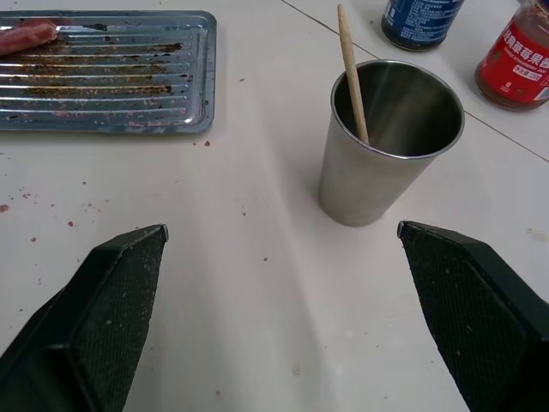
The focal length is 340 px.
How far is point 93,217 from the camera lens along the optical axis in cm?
22.0

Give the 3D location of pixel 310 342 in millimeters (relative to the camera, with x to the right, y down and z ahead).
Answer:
(22, 75, 187)

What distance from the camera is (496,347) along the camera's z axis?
0.062m

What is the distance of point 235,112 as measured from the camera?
0.267m

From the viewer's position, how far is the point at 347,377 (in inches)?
7.01

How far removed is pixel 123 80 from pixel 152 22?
0.078 m

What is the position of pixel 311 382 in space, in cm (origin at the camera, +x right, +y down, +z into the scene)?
(2.2, 9.2, 17.7)

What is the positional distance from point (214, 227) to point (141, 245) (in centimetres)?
13.9

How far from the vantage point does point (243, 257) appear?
212mm

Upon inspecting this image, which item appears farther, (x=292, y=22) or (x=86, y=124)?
(x=292, y=22)

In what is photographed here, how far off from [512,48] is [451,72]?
0.181ft

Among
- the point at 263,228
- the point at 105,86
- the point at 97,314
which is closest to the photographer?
the point at 97,314

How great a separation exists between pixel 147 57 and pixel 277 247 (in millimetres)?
204

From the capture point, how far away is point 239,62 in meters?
0.297

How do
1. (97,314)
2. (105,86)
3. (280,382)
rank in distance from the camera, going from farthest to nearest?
(105,86)
(280,382)
(97,314)

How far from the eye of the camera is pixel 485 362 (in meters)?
0.064

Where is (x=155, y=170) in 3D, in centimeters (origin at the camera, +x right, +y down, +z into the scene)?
(-8.0, -2.5, 23.9)

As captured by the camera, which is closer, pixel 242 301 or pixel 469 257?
pixel 469 257

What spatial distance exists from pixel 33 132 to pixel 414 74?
0.870 ft

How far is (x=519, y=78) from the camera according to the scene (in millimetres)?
259

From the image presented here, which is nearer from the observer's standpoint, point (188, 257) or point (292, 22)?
point (188, 257)

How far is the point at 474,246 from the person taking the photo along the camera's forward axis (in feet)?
0.240

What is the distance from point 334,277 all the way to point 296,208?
0.175 feet
